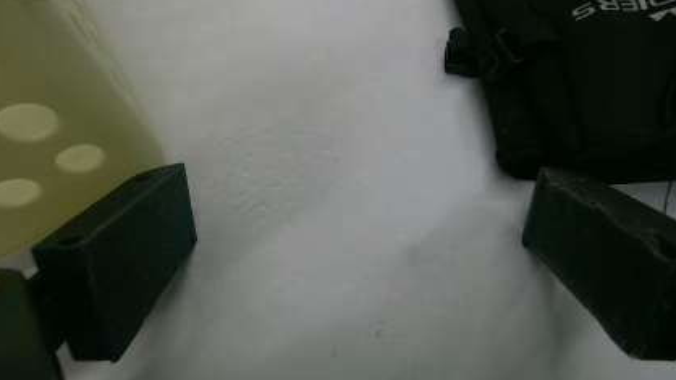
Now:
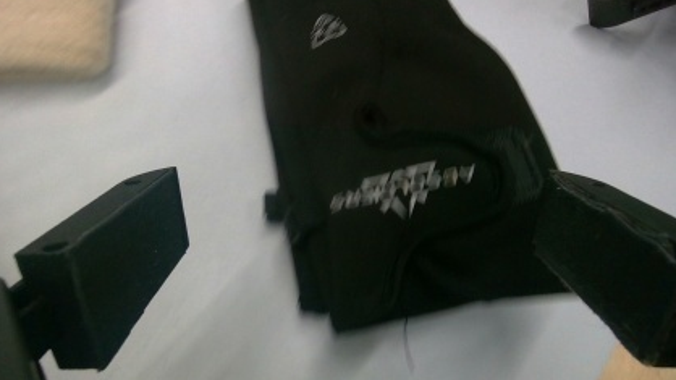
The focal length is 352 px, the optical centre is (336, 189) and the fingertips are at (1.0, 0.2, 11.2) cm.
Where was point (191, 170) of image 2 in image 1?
[353, 12]
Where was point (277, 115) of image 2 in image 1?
out of view
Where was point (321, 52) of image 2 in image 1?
out of view
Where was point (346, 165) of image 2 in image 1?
out of view
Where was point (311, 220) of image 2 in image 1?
[544, 33]
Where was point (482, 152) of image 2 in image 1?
out of view
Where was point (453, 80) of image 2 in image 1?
out of view
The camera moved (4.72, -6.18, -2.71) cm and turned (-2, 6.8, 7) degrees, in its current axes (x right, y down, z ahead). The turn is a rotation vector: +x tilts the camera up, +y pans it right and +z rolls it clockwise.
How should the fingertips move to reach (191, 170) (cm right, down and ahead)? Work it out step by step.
Match in image 1: (353, 12)
Lens distortion: small
With the camera's turn undone = (353, 12) rotated by (2, -6.8, -7) degrees = (288, -3)
Shift in y = -3 − 170 = -173 px
Pixels from centre = -3 − 189 = -192 px
Depth = (focal length × move down − pixels from centre × move ahead) ÷ shift = (352 × (-6.18) − (-192) × (-2.71)) ÷ (-173) = (-2175.36 − 520.32) ÷ (-173) = -2695.68 ÷ (-173) = 15.6 cm
Right of the camera = (x − centre x) × depth ÷ focal length = (191 − 336) × 15.6 ÷ 352 = -6.4 cm
Down from the camera = (y − centre y) × depth ÷ focal length = (170 − 189) × 15.6 ÷ 352 = -0.8 cm
Offset = (right, down, depth) − fingertips = (-6.4, -0.8, 15.6) − (1.0, 0.2, 11.2) = (-7.4, -1.0, 4.4) cm
Between the fingers? no
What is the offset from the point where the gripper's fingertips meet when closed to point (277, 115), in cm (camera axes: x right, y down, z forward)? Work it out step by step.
Match in image 1: out of view, so can't triangulate
Depth ≈ 15.3 cm
Right of the camera = (x − centre x) × depth ÷ focal length = (277 − 336) × 15.3 ÷ 352 = -2.6 cm
Down from the camera = (y − centre y) × depth ÷ focal length = (115 − 189) × 15.3 ÷ 352 = -3.2 cm
Offset = (right, down, depth) − fingertips = (-2.6, -3.2, 15.3) − (1.0, 0.2, 11.2) = (-3.6, -3.4, 4.1) cm
Between the fingers? no
